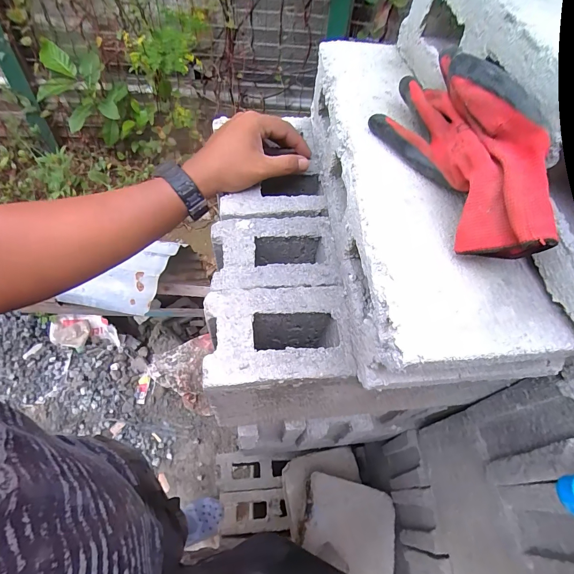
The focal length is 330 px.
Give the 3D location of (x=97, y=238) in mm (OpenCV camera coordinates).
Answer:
(-196, -49, 340)

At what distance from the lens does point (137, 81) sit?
50.67 inches

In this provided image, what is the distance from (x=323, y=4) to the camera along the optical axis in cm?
117.0

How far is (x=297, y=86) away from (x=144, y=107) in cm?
66.7

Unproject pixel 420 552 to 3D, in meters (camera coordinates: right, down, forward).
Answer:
(0.246, 0.490, 0.599)

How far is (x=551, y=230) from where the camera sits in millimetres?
199

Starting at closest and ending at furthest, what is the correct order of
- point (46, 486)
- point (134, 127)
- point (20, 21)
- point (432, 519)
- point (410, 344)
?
point (410, 344) → point (46, 486) → point (432, 519) → point (20, 21) → point (134, 127)

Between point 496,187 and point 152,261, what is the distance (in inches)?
34.83

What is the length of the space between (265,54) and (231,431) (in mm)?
1508

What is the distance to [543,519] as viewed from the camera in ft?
1.220

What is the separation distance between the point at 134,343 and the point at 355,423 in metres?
1.173

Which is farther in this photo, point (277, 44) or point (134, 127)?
point (134, 127)

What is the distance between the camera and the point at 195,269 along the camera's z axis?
130.5 centimetres

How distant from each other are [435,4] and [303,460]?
88.8cm

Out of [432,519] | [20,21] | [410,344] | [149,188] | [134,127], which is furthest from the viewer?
[134,127]

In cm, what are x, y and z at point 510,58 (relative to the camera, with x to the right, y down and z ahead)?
(16.7, -17.1, 25.1)

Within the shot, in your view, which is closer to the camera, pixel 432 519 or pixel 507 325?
pixel 507 325

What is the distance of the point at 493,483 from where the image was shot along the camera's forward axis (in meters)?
0.429

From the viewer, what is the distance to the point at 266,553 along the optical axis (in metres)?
0.538

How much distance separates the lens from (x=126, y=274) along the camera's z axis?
3.040ft

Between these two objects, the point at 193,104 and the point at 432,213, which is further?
the point at 193,104

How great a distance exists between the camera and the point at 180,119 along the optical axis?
1.336m

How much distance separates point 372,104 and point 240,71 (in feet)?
3.999
